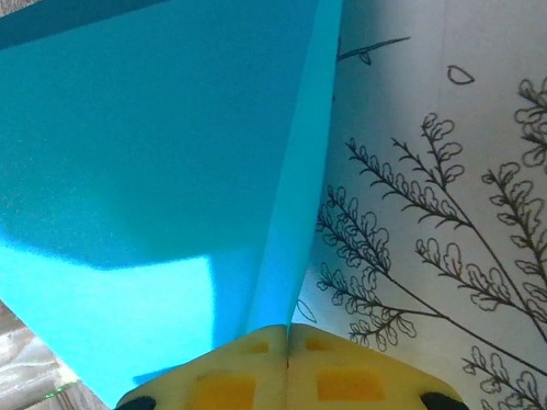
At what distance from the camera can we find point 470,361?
0.233 feet

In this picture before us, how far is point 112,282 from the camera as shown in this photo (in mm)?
99

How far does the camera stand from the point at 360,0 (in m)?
0.070

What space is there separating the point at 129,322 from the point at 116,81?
0.057 metres

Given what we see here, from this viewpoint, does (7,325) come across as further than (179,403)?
Yes

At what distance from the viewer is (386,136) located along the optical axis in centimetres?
7.3

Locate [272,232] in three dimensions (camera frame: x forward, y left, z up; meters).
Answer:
(0.090, 0.000, -0.006)

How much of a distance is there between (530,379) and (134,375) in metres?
0.093

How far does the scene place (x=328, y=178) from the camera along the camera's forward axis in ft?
0.285

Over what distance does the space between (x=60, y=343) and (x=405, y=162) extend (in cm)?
9.5

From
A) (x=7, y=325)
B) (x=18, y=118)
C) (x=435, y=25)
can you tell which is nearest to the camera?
(x=435, y=25)

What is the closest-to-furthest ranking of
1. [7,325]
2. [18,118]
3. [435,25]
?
[435,25], [18,118], [7,325]

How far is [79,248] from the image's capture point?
0.095 metres

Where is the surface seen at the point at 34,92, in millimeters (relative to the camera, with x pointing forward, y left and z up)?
(81, 46, 22)

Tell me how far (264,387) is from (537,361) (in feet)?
0.133

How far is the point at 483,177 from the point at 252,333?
52mm

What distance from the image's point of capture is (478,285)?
0.219 feet

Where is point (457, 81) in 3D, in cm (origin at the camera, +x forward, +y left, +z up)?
(6.1, -2.7, 1.8)

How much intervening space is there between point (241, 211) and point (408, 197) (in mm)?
34

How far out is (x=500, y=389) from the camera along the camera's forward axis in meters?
0.068

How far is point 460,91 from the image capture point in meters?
0.061

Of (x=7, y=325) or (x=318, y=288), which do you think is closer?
(x=318, y=288)

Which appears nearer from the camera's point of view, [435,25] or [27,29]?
[435,25]
